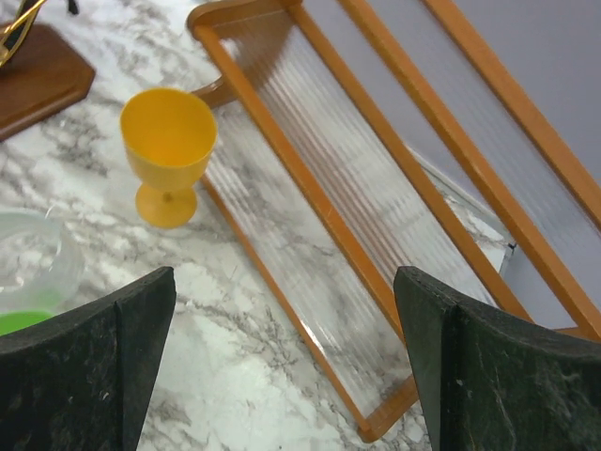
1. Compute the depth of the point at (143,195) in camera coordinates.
Roughly 46 centimetres
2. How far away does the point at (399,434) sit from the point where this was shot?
Roughly 46 centimetres
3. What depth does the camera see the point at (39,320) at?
Roughly 25 centimetres
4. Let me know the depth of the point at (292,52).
Roughly 45 centimetres
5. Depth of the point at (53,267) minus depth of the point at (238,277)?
Roughly -21 centimetres
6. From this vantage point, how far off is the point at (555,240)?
Roughly 27 centimetres
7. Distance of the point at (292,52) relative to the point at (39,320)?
Roughly 38 centimetres
